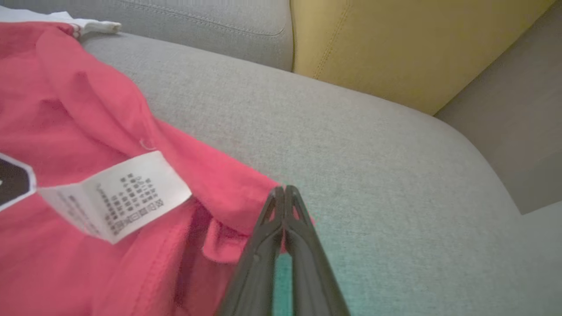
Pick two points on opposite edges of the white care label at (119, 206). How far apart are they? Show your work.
Physical size: about 2.7 cm
Edge pixels: (107, 169), (128, 234)
Size in the image = sqrt((128 - 107)^2 + (234 - 169)^2) = 68 px
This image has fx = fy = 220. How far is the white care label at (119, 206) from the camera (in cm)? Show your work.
Distance = focal length * physical size / size in the image = 220 * 2.7 / 68 = 8.7 cm
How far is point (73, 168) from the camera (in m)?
0.11
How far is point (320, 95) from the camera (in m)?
0.25
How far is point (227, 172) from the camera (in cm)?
11.3
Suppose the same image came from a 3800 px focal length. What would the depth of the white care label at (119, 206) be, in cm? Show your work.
Distance = focal length * physical size / size in the image = 3800 * 2.7 / 68 = 150.9 cm
